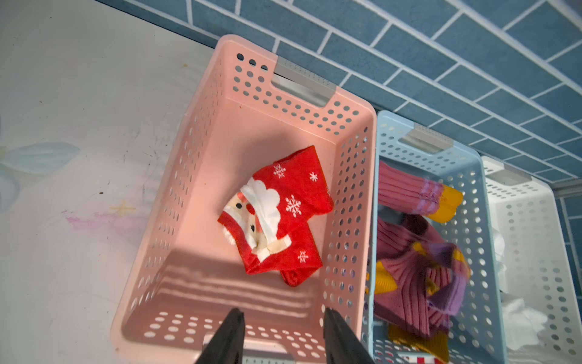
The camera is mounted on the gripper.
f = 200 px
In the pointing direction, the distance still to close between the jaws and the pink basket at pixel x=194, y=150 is 16.2 cm.
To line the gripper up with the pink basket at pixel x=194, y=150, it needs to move 10.1 cm left.
